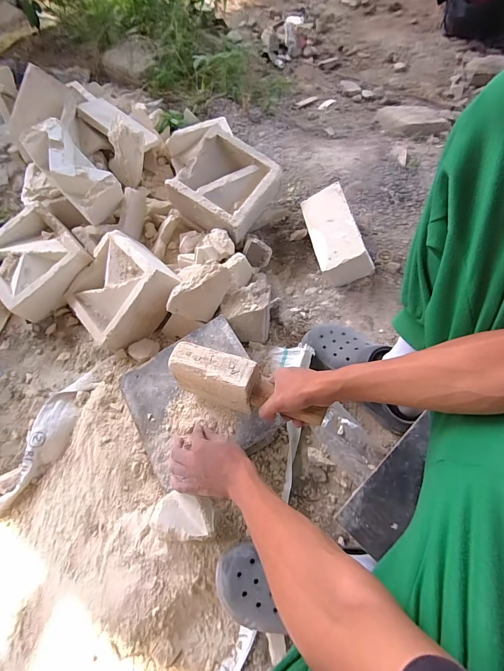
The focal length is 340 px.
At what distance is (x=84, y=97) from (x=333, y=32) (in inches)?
54.42

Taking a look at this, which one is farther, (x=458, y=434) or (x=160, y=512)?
(x=160, y=512)

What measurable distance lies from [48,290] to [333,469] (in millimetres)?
692

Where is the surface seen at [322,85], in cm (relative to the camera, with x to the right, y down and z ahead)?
(30.9, -109.8, 149.0)

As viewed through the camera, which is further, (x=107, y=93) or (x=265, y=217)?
(x=107, y=93)

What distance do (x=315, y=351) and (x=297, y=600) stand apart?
43.0 cm

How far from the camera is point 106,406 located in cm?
66.1

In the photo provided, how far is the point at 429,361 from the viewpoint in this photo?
0.373 meters

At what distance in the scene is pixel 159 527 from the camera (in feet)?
1.679

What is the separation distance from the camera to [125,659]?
48.4cm

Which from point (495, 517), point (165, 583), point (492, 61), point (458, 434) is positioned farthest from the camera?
point (492, 61)

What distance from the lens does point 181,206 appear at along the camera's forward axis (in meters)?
0.813

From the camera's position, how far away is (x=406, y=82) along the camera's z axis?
1.485 meters

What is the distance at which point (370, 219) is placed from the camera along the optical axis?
86.2 cm

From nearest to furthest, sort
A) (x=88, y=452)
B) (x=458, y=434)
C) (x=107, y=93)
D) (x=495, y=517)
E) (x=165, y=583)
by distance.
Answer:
(x=495, y=517), (x=458, y=434), (x=165, y=583), (x=88, y=452), (x=107, y=93)

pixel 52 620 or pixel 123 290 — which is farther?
pixel 123 290

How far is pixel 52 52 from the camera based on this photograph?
4.038 ft

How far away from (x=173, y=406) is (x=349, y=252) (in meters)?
0.472

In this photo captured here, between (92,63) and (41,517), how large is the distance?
143.0 centimetres

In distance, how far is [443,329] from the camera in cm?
39.7

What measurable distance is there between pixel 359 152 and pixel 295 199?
0.886 feet

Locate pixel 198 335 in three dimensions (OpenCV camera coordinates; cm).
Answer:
(-10.6, 0.1, 66.8)

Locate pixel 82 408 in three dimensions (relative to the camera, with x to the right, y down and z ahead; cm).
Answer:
(-33.2, 14.4, 66.6)
